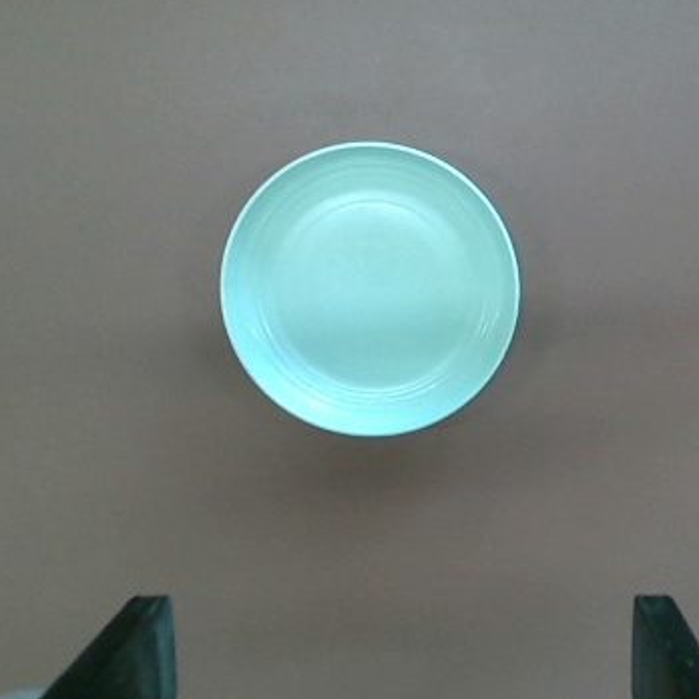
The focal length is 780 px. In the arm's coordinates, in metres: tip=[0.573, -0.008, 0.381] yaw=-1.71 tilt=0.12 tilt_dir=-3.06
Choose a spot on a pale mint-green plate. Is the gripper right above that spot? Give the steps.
Pale mint-green plate: at (370, 270)
Spot straight below the gripper: (424, 294)
Offset right in the image ≈ -0.036 m
Offset up in the image ≈ 0.018 m
Image right, in the arm's axes = (cos(yaw), sin(yaw)) = (cos(-1.71), sin(-1.71)) = (-0.139, -0.990)
Image up, in the arm's axes = (-sin(yaw), cos(yaw)) = (0.990, -0.139)
Move = offset right × image right + offset up × image up = -0.036 × (-0.139, -0.990) + 0.018 × (0.990, -0.139) = (0.023, 0.033) m
Goal = tip + move = (0.573, -0.008) + (0.023, 0.033) = (0.596, 0.025) m
Distance to move = √(0.023² + 0.033²) = 0.040 m
Lined up (within 0.02 m)? 0.040 ≥ 0.02, so no
